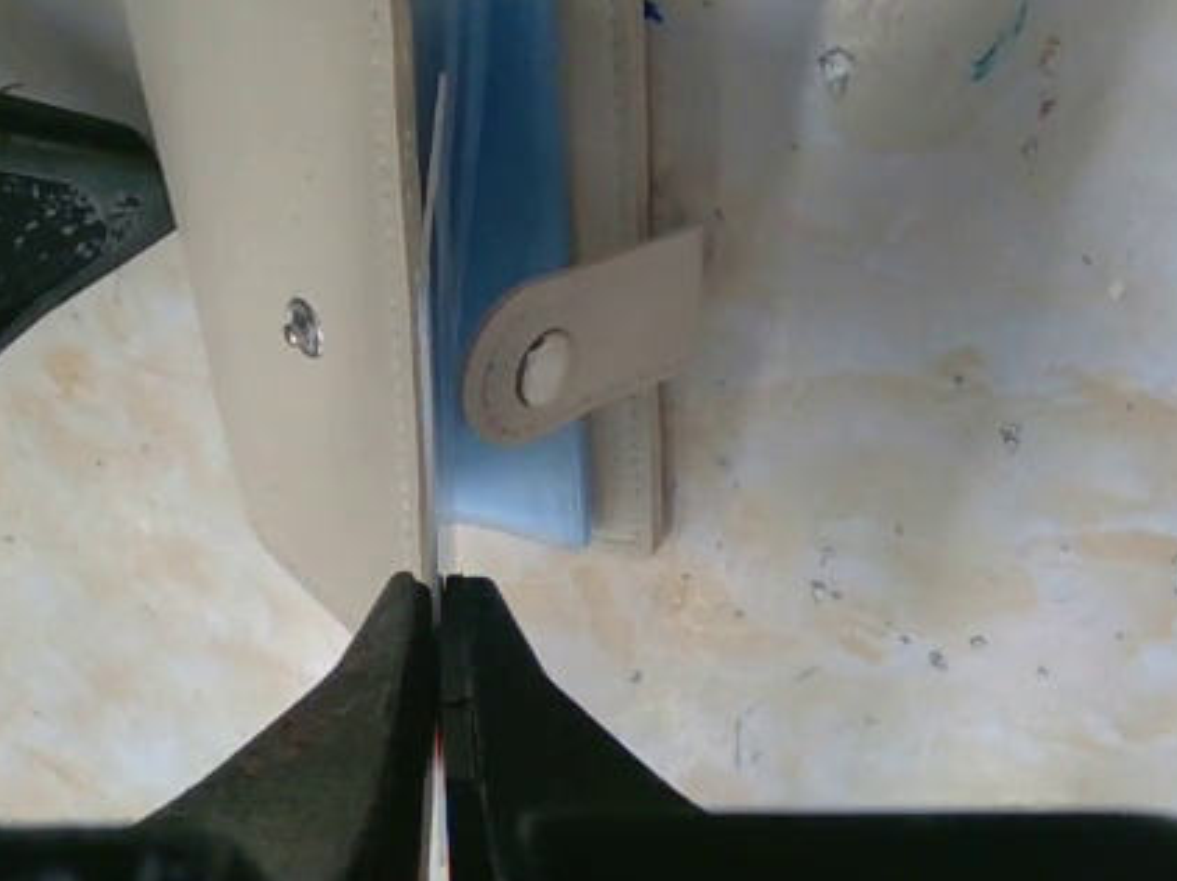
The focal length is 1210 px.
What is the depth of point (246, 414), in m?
0.191
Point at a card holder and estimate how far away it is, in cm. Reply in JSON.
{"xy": [269, 1], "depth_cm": 14.6}
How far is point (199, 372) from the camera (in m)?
0.236
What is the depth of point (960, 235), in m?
0.158
